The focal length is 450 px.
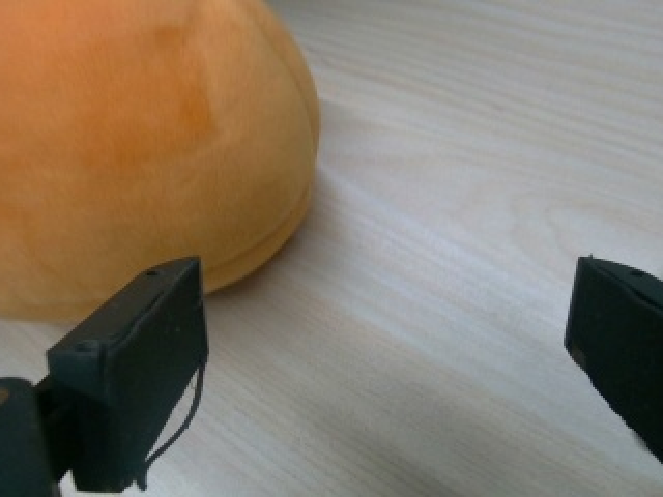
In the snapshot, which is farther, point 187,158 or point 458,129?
point 458,129

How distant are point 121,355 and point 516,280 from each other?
12.6 centimetres

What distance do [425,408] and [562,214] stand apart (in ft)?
0.28

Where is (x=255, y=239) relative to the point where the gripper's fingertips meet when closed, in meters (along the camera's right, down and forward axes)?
(-0.035, -0.009, 0.023)

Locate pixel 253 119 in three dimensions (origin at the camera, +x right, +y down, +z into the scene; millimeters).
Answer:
(-21, -35, 122)

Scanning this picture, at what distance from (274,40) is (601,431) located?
14.2 centimetres

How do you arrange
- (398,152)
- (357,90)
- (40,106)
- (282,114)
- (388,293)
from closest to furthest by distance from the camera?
1. (40,106)
2. (282,114)
3. (388,293)
4. (398,152)
5. (357,90)

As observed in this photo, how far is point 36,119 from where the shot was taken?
0.11 metres

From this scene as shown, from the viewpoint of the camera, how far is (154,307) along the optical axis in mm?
72

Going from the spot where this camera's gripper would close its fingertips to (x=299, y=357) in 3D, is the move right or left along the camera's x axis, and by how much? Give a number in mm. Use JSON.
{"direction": "left", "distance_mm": 23}

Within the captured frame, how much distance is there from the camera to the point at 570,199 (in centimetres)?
16.2

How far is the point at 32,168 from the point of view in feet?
0.36

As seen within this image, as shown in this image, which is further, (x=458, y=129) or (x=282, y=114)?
(x=458, y=129)

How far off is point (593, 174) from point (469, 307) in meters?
0.07

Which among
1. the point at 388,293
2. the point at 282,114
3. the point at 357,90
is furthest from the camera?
the point at 357,90

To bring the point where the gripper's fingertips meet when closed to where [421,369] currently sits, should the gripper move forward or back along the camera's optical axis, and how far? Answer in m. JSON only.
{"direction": "forward", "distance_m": 0.028}

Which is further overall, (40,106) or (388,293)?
(388,293)

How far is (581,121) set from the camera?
18.0 cm

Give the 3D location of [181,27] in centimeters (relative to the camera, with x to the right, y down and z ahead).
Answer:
(-3.7, -5.5, 11.3)

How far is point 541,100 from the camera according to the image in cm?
18.8

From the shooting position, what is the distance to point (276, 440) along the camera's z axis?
0.14 meters

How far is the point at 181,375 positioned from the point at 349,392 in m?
0.07

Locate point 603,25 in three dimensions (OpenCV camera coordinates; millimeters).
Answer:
(129, -105, 207)

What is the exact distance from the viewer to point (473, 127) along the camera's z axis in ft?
0.61

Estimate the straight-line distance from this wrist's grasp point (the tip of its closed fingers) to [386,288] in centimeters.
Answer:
4.4

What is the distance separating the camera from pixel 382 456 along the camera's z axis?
129 mm

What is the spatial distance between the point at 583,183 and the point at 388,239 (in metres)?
0.08
